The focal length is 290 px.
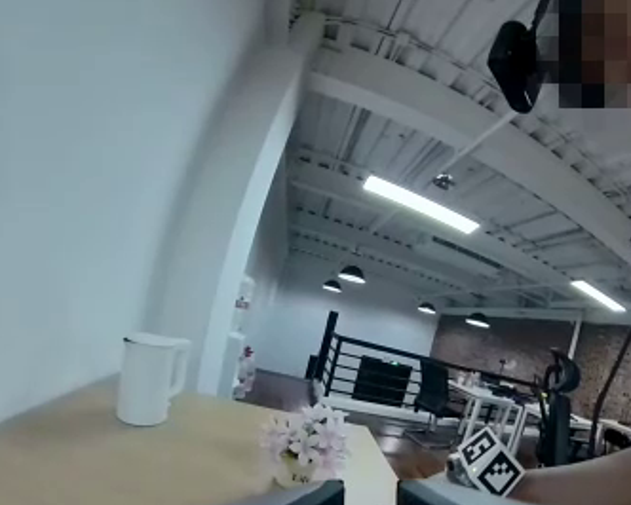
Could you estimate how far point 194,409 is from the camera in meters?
0.812

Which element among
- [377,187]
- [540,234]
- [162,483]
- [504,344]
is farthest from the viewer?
[504,344]

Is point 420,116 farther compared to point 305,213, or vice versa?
point 305,213

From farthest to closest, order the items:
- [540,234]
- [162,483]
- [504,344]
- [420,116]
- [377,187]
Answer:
[504,344] → [540,234] → [377,187] → [420,116] → [162,483]

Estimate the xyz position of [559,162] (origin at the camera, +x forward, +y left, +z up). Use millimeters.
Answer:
(2010, -2025, 915)

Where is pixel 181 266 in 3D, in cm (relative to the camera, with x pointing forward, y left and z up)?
(135.1, 63.7, -4.8)

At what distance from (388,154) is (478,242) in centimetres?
179.9

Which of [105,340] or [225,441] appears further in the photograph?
[105,340]

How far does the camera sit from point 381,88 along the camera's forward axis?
1.895 metres

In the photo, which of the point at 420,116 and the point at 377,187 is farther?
the point at 377,187

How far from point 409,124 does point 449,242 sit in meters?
2.422

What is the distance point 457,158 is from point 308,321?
10.369 ft

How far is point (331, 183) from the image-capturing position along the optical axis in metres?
3.717

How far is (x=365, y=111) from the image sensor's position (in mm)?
2474

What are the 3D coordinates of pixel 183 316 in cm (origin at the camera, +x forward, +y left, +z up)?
(130.9, 63.3, -27.7)

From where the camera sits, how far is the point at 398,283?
14.291ft

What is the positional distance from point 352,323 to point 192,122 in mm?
3643

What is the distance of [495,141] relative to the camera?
1.957 meters

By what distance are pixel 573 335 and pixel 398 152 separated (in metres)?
3.713

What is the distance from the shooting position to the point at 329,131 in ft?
9.565

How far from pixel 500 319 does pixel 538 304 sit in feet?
2.382

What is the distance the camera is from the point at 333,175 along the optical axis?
369.8 centimetres

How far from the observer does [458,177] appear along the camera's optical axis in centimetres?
277.0
